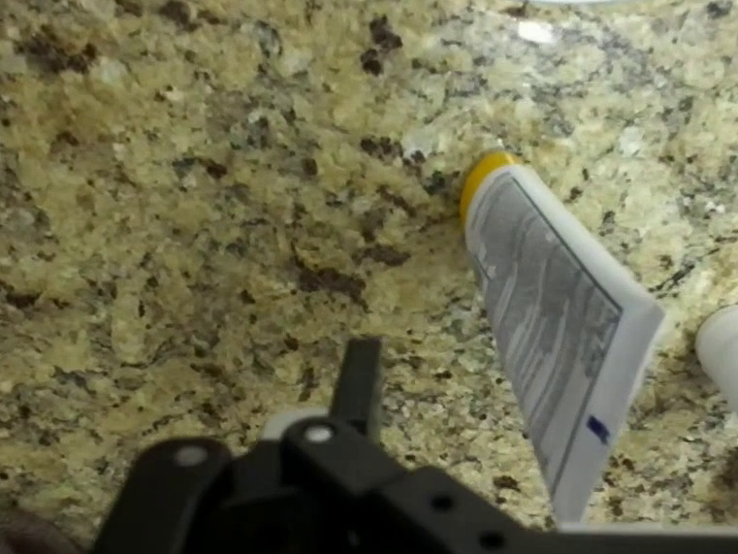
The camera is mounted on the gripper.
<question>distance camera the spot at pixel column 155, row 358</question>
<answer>It's roughly 32.4 centimeters from the lens.</answer>
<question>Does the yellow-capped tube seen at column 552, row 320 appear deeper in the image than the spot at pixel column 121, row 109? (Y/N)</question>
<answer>N.</answer>
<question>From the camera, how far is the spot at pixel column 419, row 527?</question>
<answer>Roughly 8.6 centimeters.</answer>
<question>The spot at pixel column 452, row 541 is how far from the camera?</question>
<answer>8.3 centimeters.</answer>
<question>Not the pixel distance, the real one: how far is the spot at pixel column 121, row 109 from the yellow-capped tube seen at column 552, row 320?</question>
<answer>About 19.0 centimeters apart.</answer>
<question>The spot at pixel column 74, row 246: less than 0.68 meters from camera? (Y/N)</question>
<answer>Y.</answer>
